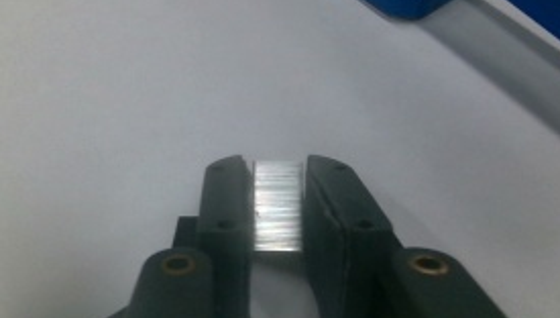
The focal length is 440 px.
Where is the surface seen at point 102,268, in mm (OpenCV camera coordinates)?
(-43, 27, 104)

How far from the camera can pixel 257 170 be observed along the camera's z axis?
99mm

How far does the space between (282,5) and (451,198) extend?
0.273 feet

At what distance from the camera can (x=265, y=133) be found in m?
0.13

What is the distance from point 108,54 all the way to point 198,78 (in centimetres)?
3.1

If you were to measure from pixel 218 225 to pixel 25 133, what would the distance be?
0.265ft

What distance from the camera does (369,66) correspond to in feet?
0.46

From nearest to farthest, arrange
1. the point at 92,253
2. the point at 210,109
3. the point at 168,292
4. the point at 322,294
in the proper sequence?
the point at 168,292 → the point at 322,294 → the point at 92,253 → the point at 210,109

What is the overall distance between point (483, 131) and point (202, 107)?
0.263 ft

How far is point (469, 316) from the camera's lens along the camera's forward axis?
58 mm

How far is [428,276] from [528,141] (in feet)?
0.27

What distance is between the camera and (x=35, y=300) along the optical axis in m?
0.10

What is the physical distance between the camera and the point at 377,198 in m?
0.12

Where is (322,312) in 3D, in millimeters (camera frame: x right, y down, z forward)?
(9, 32, 92)

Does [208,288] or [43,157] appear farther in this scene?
[43,157]

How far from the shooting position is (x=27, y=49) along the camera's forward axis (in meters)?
0.14

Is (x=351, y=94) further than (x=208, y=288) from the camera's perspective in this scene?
Yes

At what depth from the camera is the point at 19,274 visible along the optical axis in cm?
10.2

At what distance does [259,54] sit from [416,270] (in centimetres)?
9.3

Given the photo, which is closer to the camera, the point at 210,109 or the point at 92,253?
the point at 92,253

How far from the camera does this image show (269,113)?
0.426ft

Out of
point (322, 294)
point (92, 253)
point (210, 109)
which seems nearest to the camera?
point (322, 294)

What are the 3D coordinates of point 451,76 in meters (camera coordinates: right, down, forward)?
(0.051, -0.025, 0.140)
